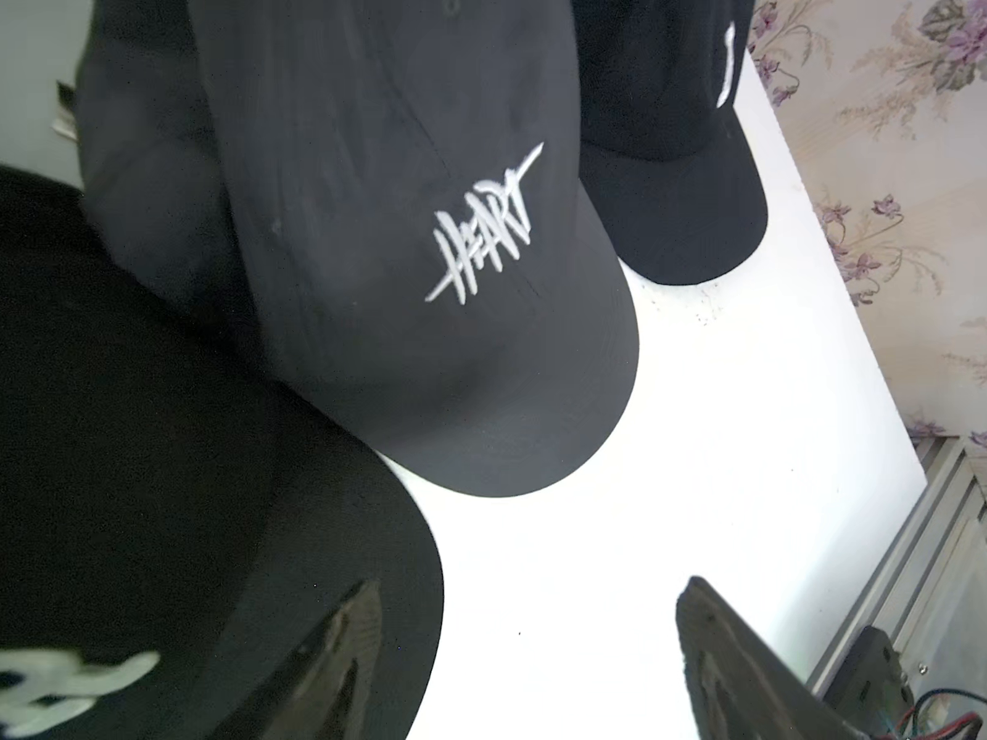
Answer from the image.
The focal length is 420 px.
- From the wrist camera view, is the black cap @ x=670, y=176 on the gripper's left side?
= no
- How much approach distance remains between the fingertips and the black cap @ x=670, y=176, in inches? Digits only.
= 8.5
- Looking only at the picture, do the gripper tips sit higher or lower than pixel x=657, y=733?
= higher
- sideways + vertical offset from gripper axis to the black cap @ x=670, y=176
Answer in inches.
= right 3.3 and up 2.7
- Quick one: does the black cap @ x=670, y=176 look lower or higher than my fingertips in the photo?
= higher
